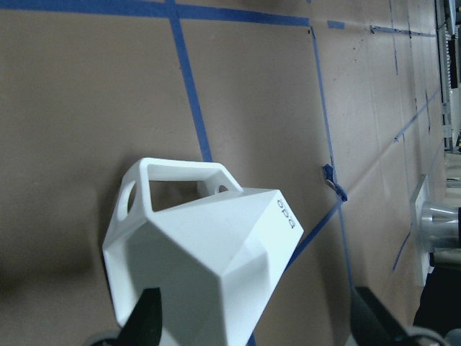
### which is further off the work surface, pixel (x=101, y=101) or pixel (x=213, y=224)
It's pixel (x=213, y=224).

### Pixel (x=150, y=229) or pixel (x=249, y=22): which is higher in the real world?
It's pixel (x=150, y=229).

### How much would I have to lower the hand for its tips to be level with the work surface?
The tips are 7.5 centimeters up.

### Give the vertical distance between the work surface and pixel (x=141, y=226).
Its height is 3.9 centimeters.

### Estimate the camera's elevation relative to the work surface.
The camera is at 16.5 centimeters.

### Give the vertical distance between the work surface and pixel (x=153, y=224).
It's 4.7 centimeters up.

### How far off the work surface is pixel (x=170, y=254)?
Its height is 5.3 centimeters.

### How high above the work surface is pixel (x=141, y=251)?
It's 3.4 centimeters up.

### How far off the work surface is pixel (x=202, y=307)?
Its height is 6.6 centimeters.

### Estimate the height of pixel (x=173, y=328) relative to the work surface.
Its height is 4.5 centimeters.

